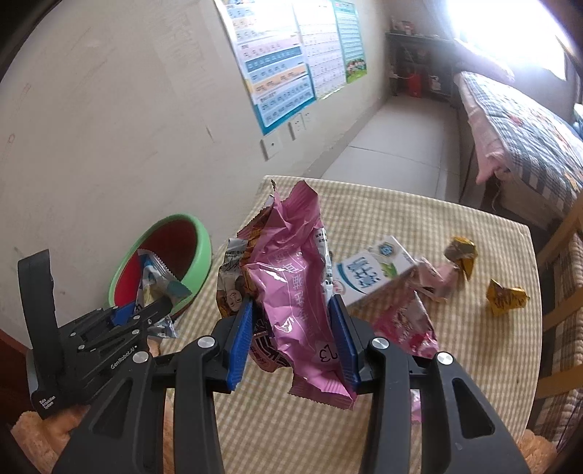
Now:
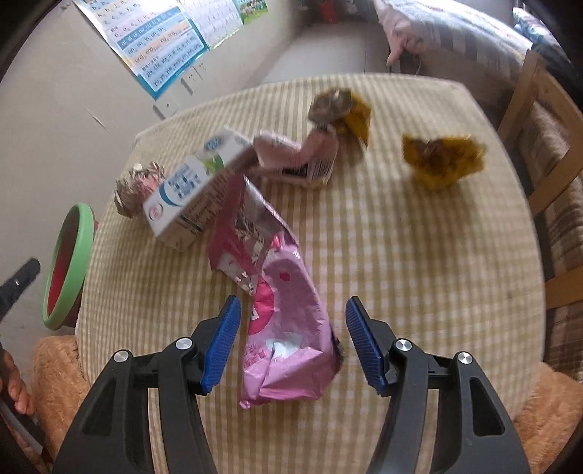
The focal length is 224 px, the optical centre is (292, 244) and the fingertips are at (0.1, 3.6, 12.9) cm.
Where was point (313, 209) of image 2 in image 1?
[434, 315]
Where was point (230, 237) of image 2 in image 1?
[387, 323]
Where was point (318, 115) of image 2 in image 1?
[449, 251]
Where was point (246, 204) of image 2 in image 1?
[410, 308]
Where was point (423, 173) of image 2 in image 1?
[493, 304]
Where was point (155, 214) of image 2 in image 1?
[336, 289]
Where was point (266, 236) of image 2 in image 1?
[416, 330]
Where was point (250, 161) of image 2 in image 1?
[408, 274]
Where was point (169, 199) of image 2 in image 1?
[351, 282]
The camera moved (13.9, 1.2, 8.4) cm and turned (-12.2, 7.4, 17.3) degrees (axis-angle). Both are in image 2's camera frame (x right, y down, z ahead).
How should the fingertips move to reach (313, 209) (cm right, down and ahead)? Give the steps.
In image 1: (434, 315)
Lens distortion: too large to triangulate
Depth ≈ 17.0 cm
Right of the camera = (x − centre x) × depth ÷ focal length = (313 − 292) × 17.0 ÷ 224 = 1.6 cm
Down from the camera = (y − centre y) × depth ÷ focal length = (209 − 244) × 17.0 ÷ 224 = -2.7 cm
Offset = (right, down, depth) − fingertips = (1.6, -2.7, 17.0) − (0.1, 3.6, 12.9) = (1.5, -6.3, 4.1) cm
Between the fingers? no
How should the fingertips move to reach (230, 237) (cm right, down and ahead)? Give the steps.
In image 1: (387, 323)
Lens distortion: too large to triangulate
Depth ≈ 16.2 cm
Right of the camera = (x − centre x) × depth ÷ focal length = (230 − 292) × 16.2 ÷ 224 = -4.5 cm
Down from the camera = (y − centre y) × depth ÷ focal length = (237 − 244) × 16.2 ÷ 224 = -0.5 cm
Offset = (right, down, depth) − fingertips = (-4.5, -0.5, 16.2) − (0.1, 3.6, 12.9) = (-4.6, -4.1, 3.3) cm
Between the fingers? no
